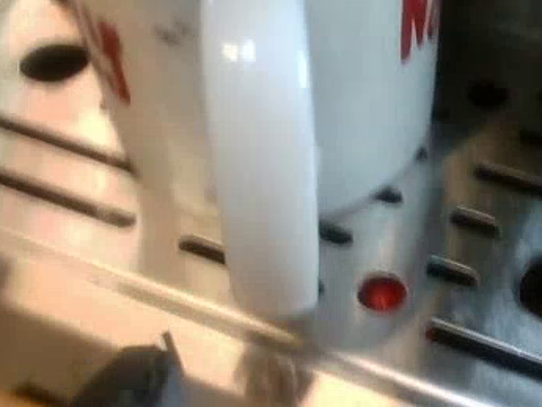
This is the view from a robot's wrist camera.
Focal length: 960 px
> Tell which is farther away: the spot at (461,293) or the spot at (511,62).
In this photo, of the spot at (461,293) and the spot at (511,62), the more distant one is the spot at (511,62).
> Where along the depth axis is the spot at (217,80), counting from the camera?
The depth at the spot at (217,80) is 14.6 cm.
> What's the camera's distance to the spot at (519,266)?
The depth at the spot at (519,266) is 21.3 cm.
> Between the spot at (522,109) and the spot at (2,200), how far is it?
The straight-line distance between the spot at (2,200) and the spot at (522,109) is 13.1 cm.
> What depth would a depth sensor at the camera report for the spot at (522,109)?
The camera sees the spot at (522,109) at a depth of 24.3 cm.
